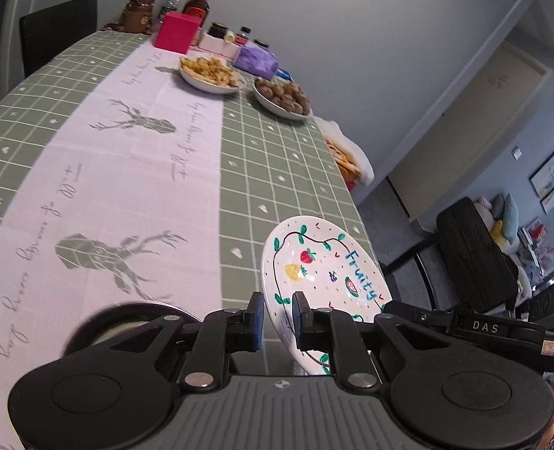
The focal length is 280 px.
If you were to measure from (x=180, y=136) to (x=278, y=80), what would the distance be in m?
0.643

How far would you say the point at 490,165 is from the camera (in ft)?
5.994

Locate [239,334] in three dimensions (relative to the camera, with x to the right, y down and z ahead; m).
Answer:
(-0.014, 0.040, 0.096)

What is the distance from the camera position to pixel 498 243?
2.175 m

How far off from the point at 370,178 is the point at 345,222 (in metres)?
0.763

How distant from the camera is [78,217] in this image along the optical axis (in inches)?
10.71

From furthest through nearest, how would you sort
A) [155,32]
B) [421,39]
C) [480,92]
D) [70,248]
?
[480,92] > [421,39] > [155,32] > [70,248]

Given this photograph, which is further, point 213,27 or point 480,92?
point 480,92

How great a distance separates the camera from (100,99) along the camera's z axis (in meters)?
0.418

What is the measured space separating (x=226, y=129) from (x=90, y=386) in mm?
549

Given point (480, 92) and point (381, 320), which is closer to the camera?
point (381, 320)

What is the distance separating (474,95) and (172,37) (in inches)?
104.46

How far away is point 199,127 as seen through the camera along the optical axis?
0.502 metres

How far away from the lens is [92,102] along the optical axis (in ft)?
1.315

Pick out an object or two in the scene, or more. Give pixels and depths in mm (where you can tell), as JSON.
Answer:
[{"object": "dark round bowl", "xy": [131, 323]}, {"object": "pink box", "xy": [176, 33], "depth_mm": 665}, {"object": "green checked tablecloth", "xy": [273, 178], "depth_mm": 509}, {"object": "white plate", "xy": [329, 267], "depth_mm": 212}]

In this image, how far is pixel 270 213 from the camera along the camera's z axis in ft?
1.457

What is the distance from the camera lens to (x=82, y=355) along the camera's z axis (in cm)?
5.8

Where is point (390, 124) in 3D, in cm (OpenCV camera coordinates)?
(62.3, -55.5, 136.7)
